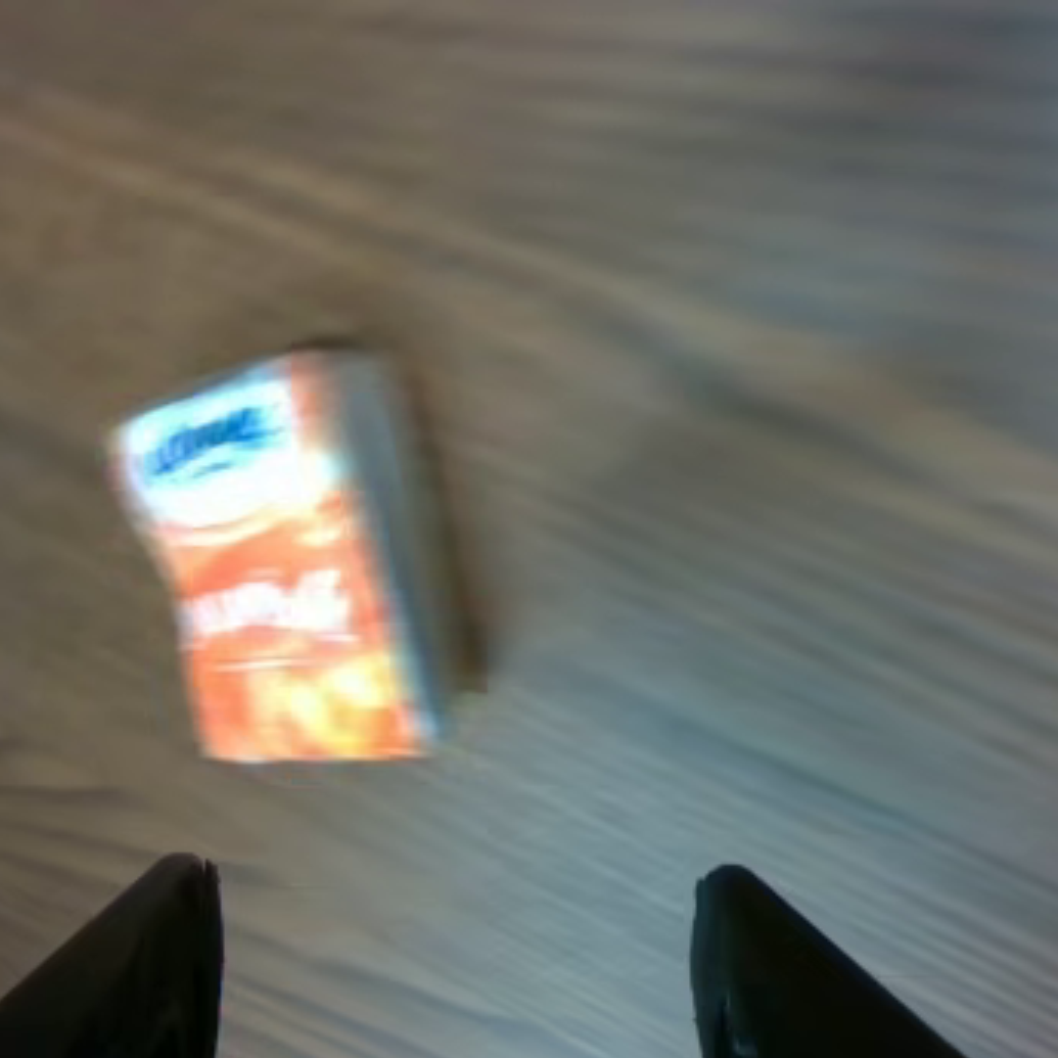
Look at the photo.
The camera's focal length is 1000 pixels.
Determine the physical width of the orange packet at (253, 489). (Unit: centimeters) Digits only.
4

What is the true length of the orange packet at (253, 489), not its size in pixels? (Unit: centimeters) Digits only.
7

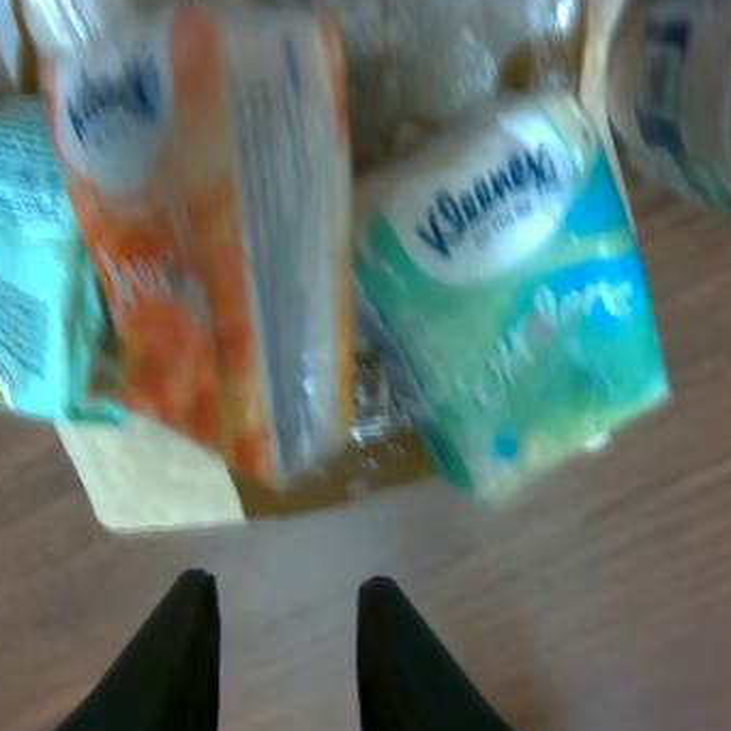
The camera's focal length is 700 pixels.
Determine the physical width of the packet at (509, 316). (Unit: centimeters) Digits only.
5

